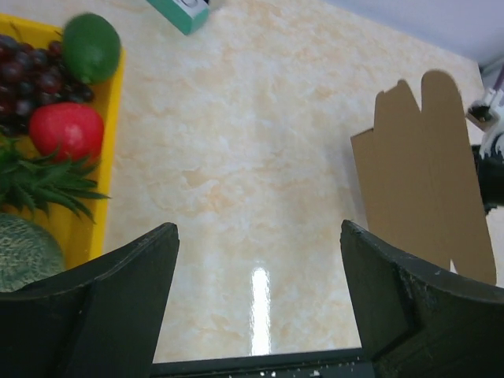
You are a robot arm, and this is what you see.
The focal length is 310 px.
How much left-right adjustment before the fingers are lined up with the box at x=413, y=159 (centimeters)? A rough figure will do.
18 centimeters right

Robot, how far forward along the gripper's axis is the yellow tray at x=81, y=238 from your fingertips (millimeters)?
99 millimeters

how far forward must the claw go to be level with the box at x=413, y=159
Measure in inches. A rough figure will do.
7 inches

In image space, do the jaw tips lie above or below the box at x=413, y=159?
below

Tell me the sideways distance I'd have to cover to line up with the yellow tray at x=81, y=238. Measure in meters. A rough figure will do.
0.20 meters left

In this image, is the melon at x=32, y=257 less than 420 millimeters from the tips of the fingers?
yep

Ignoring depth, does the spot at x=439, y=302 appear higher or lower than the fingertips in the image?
lower

